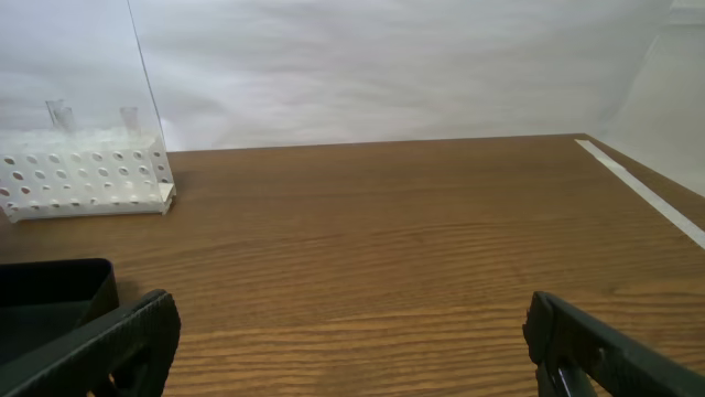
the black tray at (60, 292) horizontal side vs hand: Left.
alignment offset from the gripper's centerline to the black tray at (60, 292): Left by 26.1 cm, then down by 14.7 cm.
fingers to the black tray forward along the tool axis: 16.2 cm.
